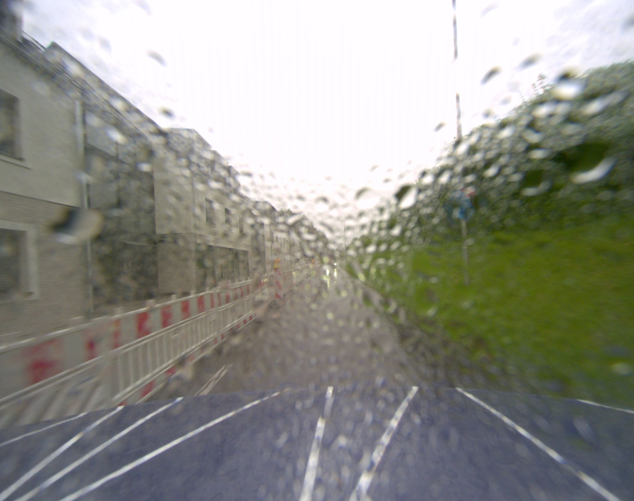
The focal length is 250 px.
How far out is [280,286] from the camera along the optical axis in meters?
10.5

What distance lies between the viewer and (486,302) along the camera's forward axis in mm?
5129

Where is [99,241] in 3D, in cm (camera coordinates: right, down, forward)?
(-780, -28, 959)

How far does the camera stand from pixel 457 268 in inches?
321

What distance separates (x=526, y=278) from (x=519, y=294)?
2.04 ft

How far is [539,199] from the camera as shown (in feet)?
22.8

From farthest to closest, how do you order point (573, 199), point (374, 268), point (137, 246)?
point (374, 268)
point (137, 246)
point (573, 199)

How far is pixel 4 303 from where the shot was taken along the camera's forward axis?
5.50 meters

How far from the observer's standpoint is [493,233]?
886 centimetres

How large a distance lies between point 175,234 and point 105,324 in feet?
18.8

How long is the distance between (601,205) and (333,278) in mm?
17038

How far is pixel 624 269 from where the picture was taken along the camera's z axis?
12.0 ft

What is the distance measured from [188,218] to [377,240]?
67.2ft

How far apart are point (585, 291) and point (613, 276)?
1.40 feet

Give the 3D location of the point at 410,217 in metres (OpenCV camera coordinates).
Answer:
(6.63, -2.27, 17.27)

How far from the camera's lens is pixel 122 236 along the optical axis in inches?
363

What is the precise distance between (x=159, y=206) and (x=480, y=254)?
1378cm

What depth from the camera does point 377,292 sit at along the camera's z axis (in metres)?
11.1

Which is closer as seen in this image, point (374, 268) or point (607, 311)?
point (607, 311)

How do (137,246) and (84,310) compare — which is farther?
(137,246)

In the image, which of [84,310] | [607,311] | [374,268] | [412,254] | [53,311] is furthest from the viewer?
[374,268]

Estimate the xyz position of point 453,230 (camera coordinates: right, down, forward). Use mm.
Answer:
(6768, -977, 12050)
